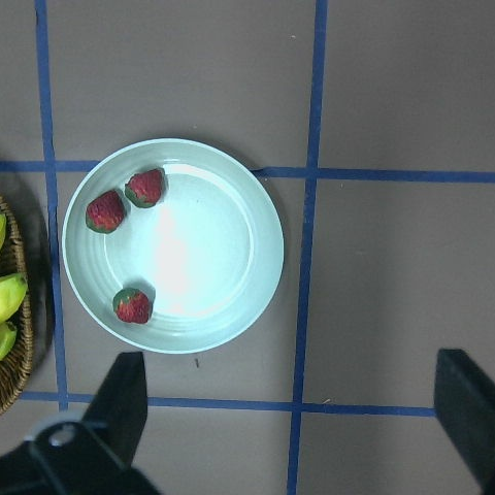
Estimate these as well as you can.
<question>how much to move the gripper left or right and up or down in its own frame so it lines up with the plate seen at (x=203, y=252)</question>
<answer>left: 65mm and down: 27mm</answer>
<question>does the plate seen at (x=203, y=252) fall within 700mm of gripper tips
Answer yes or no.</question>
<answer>yes</answer>
